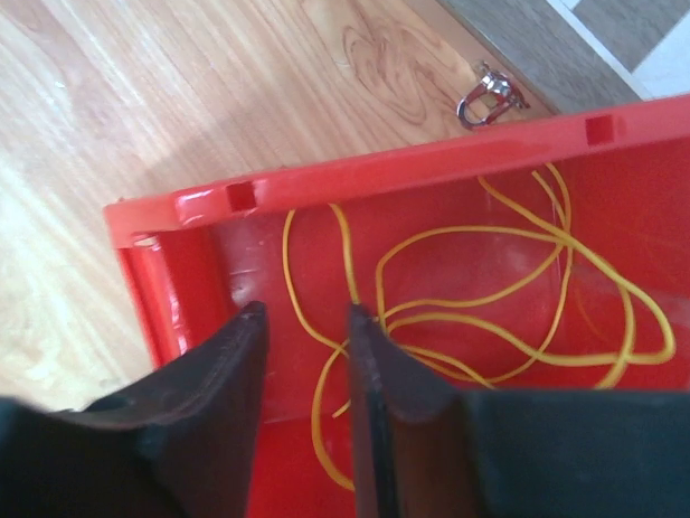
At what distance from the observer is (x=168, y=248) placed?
0.512ft

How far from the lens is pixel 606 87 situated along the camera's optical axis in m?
0.171

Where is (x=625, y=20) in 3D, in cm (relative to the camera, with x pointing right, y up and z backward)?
(9.5, 8.1, -16.6)

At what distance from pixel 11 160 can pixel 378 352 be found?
0.568 feet

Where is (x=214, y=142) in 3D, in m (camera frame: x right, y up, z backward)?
(-0.052, 0.046, -0.188)

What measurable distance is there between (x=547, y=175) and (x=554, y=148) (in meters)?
0.076

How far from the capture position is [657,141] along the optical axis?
12.1cm

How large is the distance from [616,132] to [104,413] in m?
0.125

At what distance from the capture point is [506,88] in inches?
7.07

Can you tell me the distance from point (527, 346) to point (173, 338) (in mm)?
146

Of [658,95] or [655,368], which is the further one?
[658,95]

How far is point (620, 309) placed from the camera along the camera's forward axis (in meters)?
0.165

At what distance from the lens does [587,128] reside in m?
0.121

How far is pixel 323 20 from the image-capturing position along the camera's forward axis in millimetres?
181

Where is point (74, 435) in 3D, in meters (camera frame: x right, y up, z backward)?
(-0.024, -0.016, -0.042)

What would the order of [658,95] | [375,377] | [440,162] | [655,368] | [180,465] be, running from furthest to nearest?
[658,95] > [655,368] > [440,162] > [375,377] > [180,465]

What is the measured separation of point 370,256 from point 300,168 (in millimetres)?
87

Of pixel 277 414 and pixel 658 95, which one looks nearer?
pixel 658 95

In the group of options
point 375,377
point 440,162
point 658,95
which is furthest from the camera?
point 658,95

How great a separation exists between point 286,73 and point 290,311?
0.095 metres

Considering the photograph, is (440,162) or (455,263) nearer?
(440,162)

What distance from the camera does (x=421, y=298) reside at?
205 millimetres

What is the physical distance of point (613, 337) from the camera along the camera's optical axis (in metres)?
0.174
